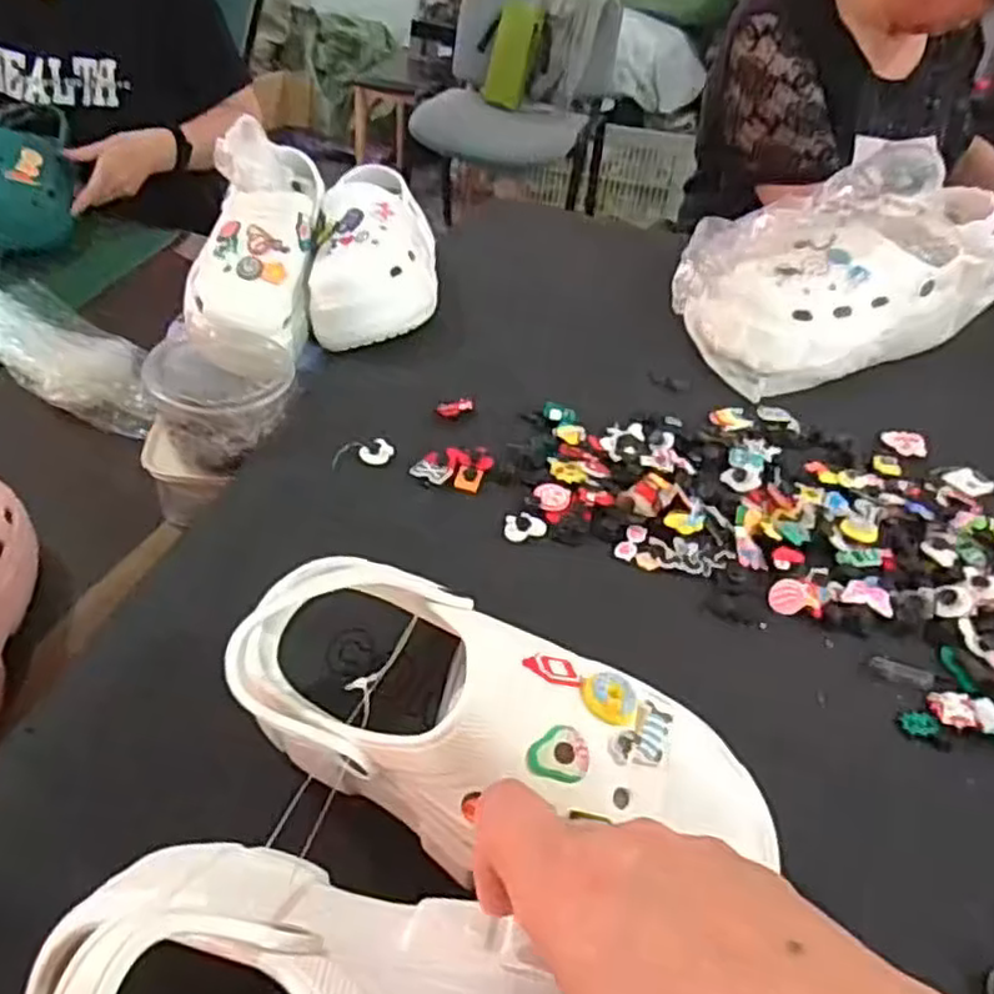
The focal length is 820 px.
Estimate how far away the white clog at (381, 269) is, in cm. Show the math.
Opposite edges: (372, 164), (372, 345)
Actual span ≈ 17.6 cm
Span in the image = 345 − 164 = 181 px
Depth = focal length × actual span / span in the image = 820 × 17.6 / 181 = 79.7 cm
